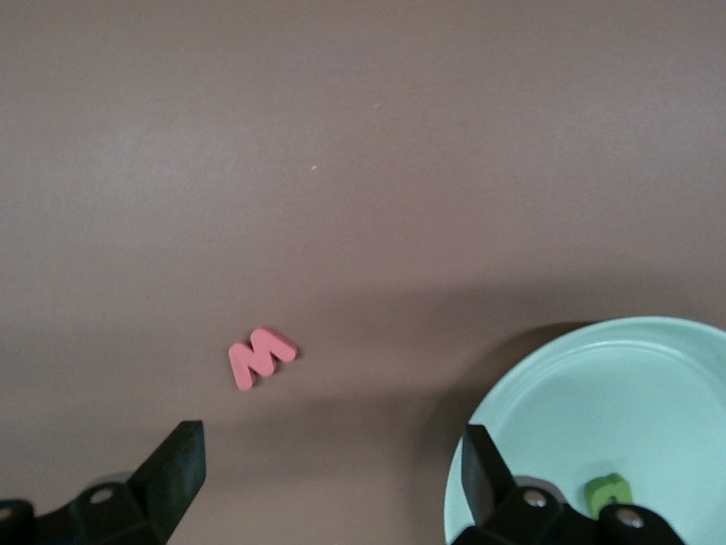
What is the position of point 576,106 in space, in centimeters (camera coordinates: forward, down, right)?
(22.8, -8.8, 11.1)

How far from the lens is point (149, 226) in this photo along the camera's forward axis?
0.229 m

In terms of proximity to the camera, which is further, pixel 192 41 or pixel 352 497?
pixel 352 497

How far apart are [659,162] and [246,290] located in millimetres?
230

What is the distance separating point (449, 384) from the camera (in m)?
0.240

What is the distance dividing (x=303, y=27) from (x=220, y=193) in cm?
9.5

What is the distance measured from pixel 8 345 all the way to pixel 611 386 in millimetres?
326

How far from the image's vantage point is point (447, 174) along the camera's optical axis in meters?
0.230

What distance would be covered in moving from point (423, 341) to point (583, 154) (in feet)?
0.427

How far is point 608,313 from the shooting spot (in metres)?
0.238

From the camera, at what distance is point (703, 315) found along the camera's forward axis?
240mm

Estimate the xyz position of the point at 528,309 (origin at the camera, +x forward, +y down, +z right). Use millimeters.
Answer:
(237, 19, 88)

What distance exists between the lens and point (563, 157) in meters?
0.231

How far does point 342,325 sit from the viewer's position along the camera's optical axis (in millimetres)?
236

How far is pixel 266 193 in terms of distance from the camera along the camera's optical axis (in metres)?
0.229

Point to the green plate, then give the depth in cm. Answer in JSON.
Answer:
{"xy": [634, 385], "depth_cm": 23.7}
